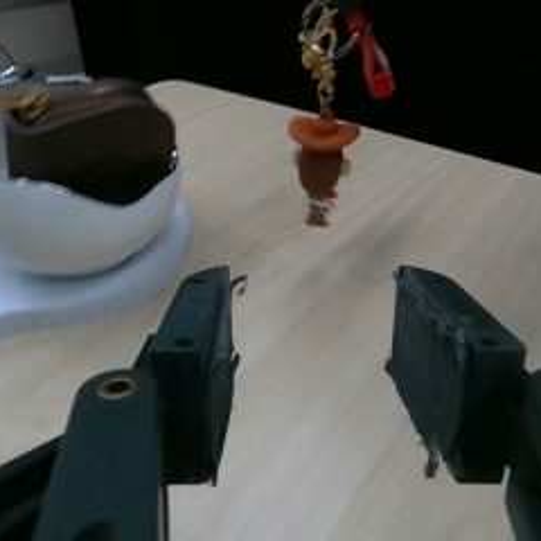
What is the longest dimension of the brown pouch? Give it in centimetres. Leave out the unit.
Answer:
8.4
Before I pick it up, is the brown pouch wider than 3 cm? True or false?
Answer:
true
From this vantage point, how far off is the brown pouch? Give it in centimetres. Leave out the unit.
Answer:
22.8
